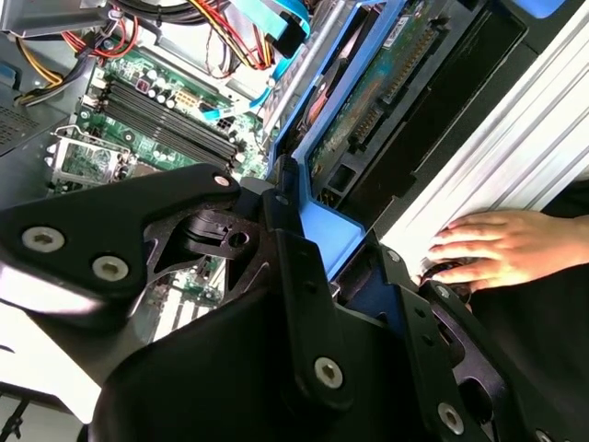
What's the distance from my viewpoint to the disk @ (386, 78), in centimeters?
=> Approximately 12.4 cm.
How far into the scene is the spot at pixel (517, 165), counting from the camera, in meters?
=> Approximately 0.423 m.
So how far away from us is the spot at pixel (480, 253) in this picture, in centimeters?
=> Approximately 43.8 cm.
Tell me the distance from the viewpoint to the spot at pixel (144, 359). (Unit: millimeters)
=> Approximately 59 mm.
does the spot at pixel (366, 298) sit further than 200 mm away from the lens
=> No.
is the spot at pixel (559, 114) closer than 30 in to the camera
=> Yes.
